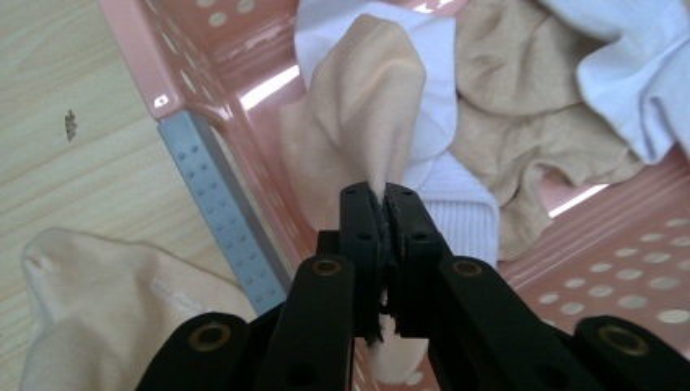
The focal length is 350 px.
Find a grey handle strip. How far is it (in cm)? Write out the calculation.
Pixel: (213, 210)
Opposite edges: (205, 220), (246, 198)
Apparent size = √((246 - 205)² + (220 - 198)²) = 47 px
Real size ≈ 1.4 cm
Depth = focal length × real size / apparent size = 350 × 1.4 / 47 = 10.4 cm
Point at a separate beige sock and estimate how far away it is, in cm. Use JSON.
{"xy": [104, 310], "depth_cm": 18.0}
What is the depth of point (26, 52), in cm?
18.5
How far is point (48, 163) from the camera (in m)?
0.18
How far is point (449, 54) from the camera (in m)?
0.18
